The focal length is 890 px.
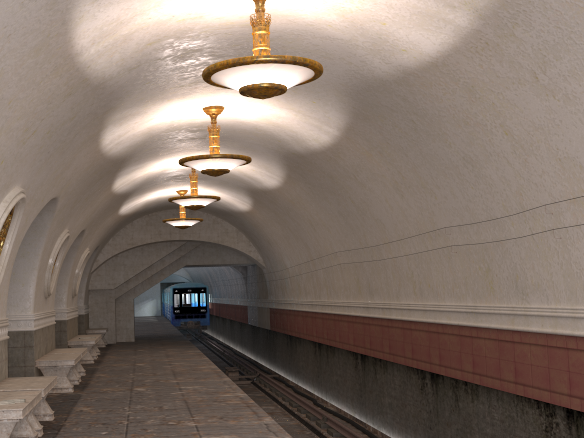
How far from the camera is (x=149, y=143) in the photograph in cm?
1388

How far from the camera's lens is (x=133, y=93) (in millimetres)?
10010

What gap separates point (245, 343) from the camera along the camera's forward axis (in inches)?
1374

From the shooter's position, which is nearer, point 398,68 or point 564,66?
point 564,66

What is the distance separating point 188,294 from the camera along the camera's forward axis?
4929 centimetres

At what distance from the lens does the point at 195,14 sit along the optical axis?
311 inches

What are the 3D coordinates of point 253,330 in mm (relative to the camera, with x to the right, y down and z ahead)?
(-1412, 4060, 32309)

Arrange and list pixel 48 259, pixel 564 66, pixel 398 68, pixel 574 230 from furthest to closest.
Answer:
pixel 48 259
pixel 398 68
pixel 574 230
pixel 564 66

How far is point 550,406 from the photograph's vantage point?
9092 millimetres

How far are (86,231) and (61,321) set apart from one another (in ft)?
7.24

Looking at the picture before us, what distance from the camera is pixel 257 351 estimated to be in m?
31.3

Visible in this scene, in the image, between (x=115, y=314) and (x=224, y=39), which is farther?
(x=115, y=314)

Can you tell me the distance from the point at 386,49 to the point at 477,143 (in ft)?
4.50

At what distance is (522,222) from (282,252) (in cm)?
1403

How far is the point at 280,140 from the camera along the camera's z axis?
45.3ft

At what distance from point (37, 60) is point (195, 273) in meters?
49.8

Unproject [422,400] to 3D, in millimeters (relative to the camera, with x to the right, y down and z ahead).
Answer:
(1877, 2631, 13099)

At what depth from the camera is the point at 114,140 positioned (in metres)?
12.1

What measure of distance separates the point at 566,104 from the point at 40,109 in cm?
448

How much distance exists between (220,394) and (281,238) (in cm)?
933

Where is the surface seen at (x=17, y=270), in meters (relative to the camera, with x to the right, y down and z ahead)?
(-4.20, 0.79, 13.27)

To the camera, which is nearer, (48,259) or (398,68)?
(398,68)

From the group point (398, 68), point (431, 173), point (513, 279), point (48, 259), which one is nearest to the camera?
point (398, 68)
